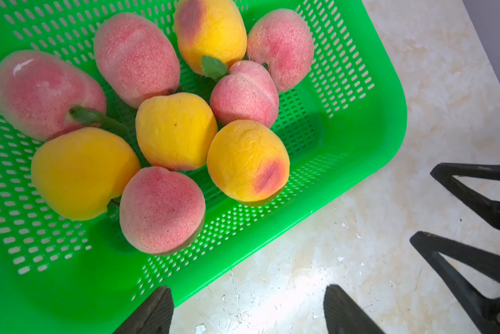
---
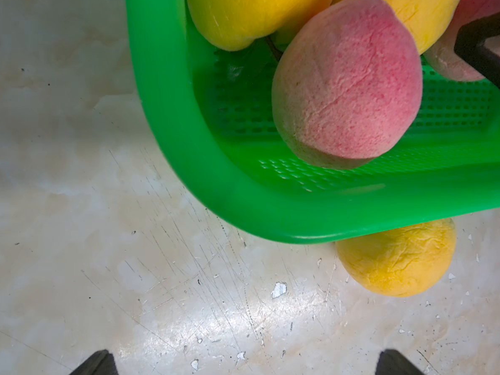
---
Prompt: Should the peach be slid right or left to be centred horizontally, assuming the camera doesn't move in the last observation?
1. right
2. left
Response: 2

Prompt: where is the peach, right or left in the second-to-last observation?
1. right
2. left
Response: 2

